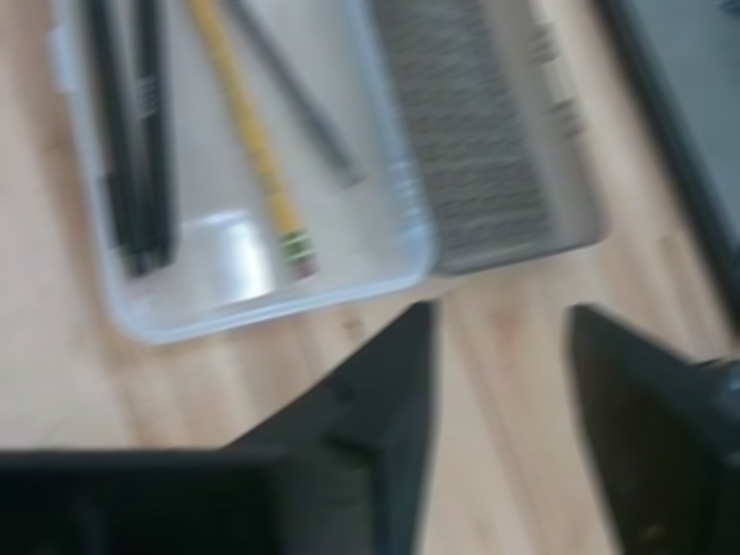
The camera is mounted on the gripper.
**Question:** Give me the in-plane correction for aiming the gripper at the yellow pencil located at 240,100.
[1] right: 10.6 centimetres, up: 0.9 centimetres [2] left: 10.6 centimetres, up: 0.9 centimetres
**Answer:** [2] left: 10.6 centimetres, up: 0.9 centimetres

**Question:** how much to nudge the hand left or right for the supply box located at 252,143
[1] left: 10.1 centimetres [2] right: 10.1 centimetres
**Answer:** [1] left: 10.1 centimetres

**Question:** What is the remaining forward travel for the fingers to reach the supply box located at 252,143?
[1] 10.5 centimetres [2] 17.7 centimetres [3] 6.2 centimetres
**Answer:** [2] 17.7 centimetres

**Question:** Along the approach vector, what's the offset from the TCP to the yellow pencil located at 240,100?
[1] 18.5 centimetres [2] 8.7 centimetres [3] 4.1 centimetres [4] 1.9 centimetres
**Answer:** [1] 18.5 centimetres

